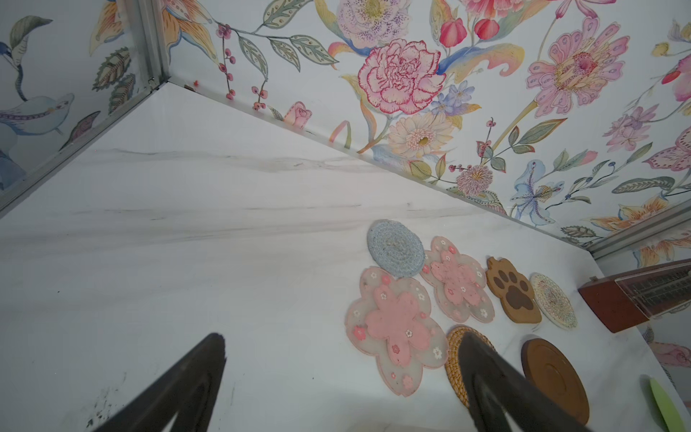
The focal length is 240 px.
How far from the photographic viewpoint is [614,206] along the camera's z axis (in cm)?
62.8

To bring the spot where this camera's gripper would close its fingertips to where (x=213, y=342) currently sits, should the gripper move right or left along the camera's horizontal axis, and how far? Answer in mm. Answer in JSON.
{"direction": "left", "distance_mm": 47}

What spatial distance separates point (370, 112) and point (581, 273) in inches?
25.38

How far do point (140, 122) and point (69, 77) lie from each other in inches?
3.56

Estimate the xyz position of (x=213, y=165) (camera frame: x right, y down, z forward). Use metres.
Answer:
(-0.202, -0.065, 0.382)

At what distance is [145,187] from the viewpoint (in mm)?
322

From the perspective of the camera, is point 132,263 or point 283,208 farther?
point 283,208

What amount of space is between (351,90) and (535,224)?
2.084 ft

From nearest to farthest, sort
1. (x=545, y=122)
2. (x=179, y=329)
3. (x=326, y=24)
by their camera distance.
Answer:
(x=179, y=329), (x=326, y=24), (x=545, y=122)

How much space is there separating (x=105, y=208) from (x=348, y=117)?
42.1cm

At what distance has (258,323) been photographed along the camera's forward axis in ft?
0.92

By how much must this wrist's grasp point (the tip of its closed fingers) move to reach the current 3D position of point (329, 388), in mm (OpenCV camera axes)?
(-14, 135, 176)

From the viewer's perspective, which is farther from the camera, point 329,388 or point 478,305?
point 478,305

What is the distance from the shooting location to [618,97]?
1.489 feet

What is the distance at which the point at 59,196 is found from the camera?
0.28m

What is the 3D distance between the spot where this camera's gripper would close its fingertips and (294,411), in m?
0.21

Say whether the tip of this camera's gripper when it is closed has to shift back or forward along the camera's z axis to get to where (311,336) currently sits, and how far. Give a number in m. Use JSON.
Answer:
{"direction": "forward", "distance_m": 0.199}

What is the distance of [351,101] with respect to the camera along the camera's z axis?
0.50 m

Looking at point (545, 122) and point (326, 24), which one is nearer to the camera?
point (326, 24)

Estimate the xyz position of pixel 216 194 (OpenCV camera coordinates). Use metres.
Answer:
(-0.184, -0.022, 0.356)

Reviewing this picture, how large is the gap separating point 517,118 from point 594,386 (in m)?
0.47

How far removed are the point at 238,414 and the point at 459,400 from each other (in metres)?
0.27

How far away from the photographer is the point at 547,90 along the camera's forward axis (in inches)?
18.04

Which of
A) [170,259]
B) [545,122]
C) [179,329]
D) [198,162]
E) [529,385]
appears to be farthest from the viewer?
[545,122]

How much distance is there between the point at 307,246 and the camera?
14.22 inches

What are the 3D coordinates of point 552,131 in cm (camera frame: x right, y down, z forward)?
(44.8, -15.4, 51.4)

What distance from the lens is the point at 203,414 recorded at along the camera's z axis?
8.2cm
